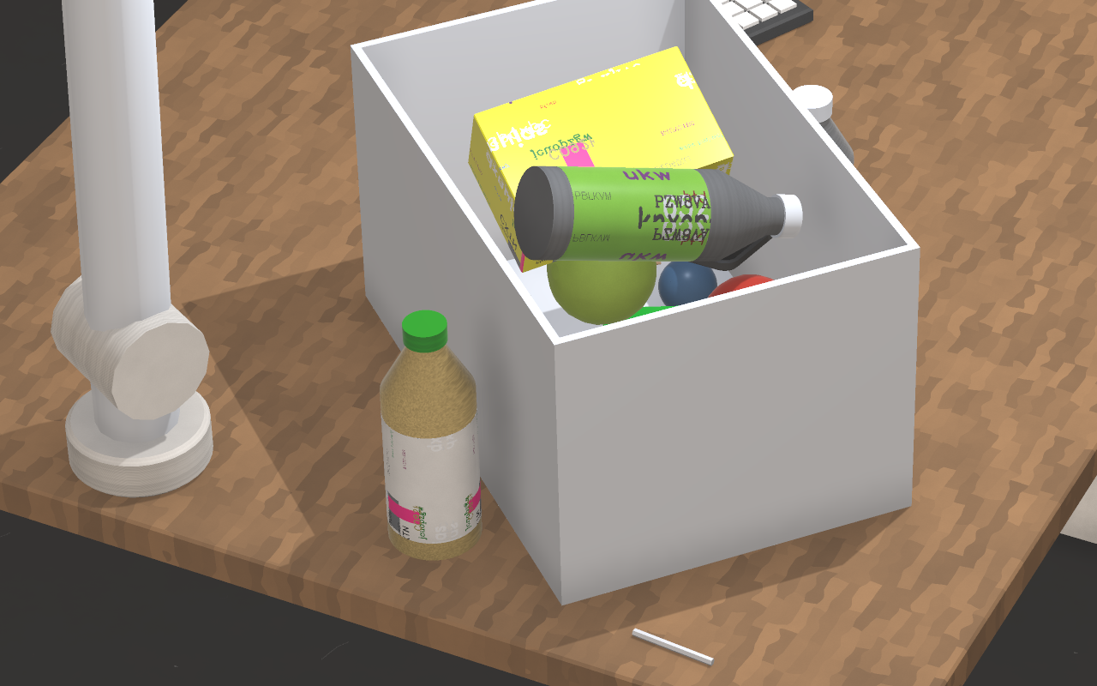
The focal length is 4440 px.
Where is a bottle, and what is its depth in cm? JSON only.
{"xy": [430, 445], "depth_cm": 295.9}
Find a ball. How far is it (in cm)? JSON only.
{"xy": [686, 283], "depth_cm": 319.9}
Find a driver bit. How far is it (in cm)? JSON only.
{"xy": [673, 646], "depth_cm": 293.7}
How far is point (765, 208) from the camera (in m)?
3.016
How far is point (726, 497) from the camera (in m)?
2.981
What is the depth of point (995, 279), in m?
3.258
